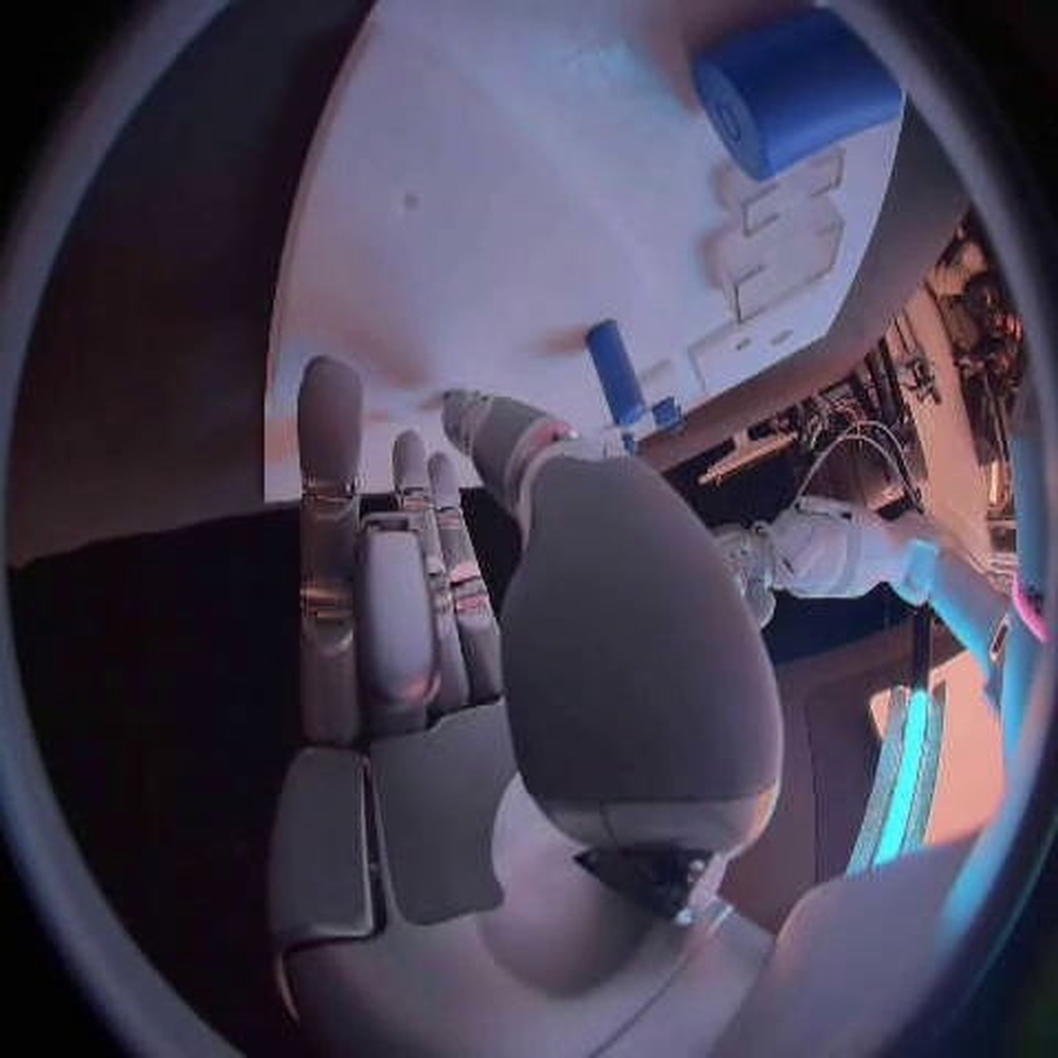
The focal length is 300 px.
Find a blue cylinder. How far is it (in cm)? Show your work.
Pixel: (607, 351)
Edges: (599, 325), (633, 423)
Apparent size = √((633 - 599)² + (423 - 325)²) = 104 px
True size ≈ 4.0 cm
Depth = focal length · true size / apparent size = 300 · 4.0 / 104 = 11.5 cm
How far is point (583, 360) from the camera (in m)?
0.150
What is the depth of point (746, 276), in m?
0.093
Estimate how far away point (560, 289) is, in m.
0.103
